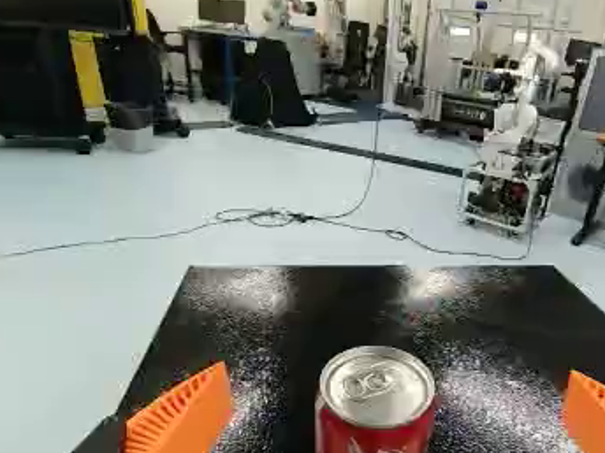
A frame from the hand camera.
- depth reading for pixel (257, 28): 7.1 meters
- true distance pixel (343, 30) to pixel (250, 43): 2.2 meters
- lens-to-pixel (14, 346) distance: 1.6 meters
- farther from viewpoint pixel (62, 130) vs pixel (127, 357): pixel (62, 130)
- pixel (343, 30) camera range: 7.9 meters
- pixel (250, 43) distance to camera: 6.4 meters
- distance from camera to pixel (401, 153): 4.7 meters
